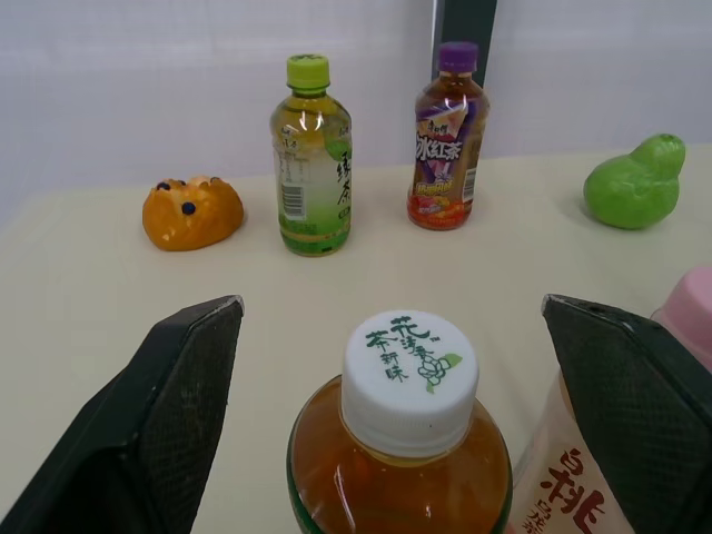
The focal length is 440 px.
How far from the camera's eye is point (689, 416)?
61 millimetres

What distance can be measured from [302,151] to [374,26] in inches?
13.32

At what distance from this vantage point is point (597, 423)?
81 mm

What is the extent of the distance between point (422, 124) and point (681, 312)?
0.948 ft

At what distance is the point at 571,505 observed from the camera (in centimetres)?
14.3

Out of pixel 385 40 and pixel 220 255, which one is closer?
pixel 220 255

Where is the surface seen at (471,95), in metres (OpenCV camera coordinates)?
(0.092, -0.139, 0.352)

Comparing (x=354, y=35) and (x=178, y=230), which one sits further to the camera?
(x=354, y=35)

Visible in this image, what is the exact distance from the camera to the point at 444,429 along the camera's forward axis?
0.086 meters

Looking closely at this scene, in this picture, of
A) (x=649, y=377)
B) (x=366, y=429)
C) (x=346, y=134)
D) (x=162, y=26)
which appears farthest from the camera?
(x=162, y=26)

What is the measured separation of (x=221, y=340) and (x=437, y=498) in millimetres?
58

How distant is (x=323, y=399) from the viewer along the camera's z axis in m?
0.122

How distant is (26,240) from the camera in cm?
40.6

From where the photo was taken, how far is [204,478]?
7.6 cm

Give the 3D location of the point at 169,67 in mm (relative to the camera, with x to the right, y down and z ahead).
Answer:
(-243, -259, 563)

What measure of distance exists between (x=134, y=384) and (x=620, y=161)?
0.448m

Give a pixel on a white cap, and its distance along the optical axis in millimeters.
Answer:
[411, 385], 86 millimeters

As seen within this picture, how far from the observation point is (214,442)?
0.081m
